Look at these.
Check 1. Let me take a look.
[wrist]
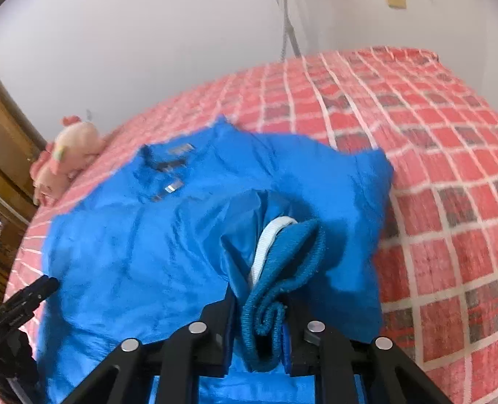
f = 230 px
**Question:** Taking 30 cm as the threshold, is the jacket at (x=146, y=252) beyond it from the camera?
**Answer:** No.

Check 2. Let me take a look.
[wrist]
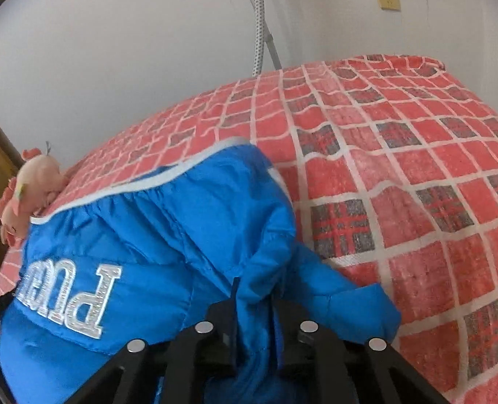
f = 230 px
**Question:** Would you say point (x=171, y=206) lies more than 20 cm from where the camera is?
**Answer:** No.

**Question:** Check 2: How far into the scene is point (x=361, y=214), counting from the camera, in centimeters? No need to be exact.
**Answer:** 14 cm.

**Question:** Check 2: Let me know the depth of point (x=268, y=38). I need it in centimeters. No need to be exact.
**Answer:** 52 cm.

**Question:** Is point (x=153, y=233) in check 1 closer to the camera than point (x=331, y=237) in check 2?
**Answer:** No.

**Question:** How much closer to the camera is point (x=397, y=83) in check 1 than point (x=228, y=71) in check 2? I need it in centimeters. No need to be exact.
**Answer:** 45 cm.

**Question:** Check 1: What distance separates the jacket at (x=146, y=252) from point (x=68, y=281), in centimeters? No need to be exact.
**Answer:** 14 cm.

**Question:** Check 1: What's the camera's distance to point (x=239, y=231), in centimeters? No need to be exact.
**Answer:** 12 cm.

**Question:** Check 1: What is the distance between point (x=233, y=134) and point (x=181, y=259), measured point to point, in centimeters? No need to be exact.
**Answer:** 19 cm.

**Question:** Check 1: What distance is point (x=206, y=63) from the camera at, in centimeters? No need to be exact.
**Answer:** 84 cm.

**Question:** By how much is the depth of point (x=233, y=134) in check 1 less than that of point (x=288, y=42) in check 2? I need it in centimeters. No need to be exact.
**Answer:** 36 cm.

